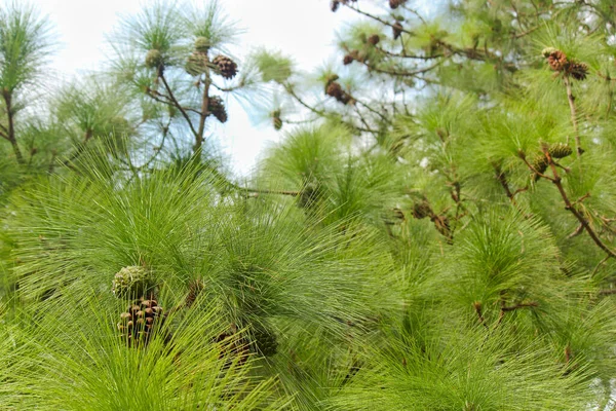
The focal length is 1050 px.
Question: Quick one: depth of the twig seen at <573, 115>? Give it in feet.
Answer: 7.9

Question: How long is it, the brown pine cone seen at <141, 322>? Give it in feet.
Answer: 0.2

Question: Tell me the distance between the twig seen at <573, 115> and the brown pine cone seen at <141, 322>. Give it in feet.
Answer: 4.4

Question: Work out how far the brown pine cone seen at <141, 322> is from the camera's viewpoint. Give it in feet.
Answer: 4.8

